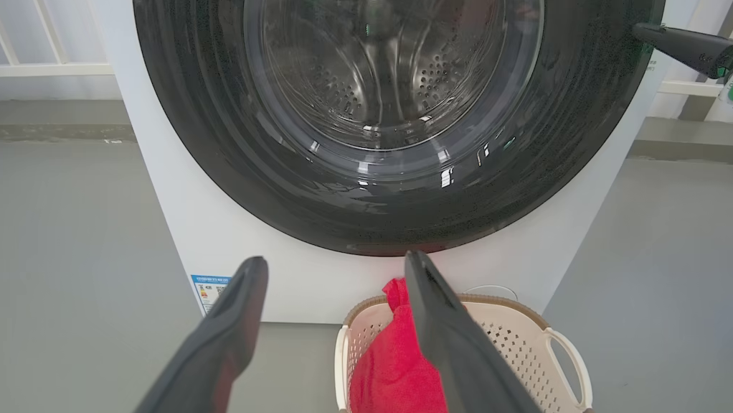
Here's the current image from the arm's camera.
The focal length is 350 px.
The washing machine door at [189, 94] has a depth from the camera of 316 millimeters.
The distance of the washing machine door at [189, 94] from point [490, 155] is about 309 millimeters.
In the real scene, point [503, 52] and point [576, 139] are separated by 110 millimeters, point to point.
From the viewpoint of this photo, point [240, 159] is 361 millimeters away.
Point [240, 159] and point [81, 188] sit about 773 millimeters from each other.
